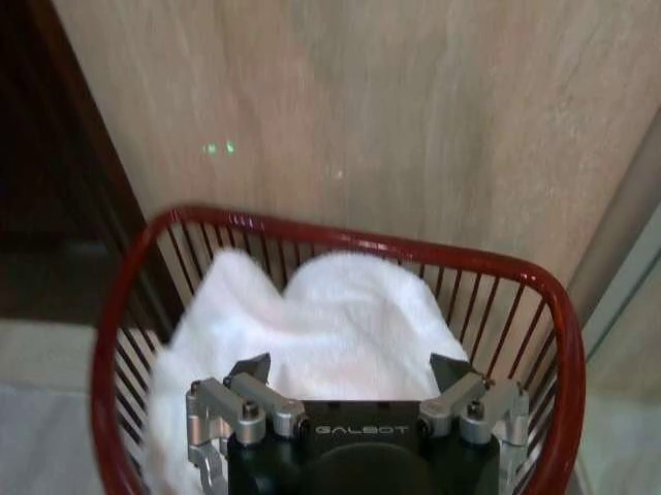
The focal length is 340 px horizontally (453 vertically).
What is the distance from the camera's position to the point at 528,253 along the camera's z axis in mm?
331

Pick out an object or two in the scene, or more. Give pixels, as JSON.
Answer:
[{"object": "hamper", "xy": [341, 241]}]

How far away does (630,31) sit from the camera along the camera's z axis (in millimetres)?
222

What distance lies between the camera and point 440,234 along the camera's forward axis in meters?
0.331
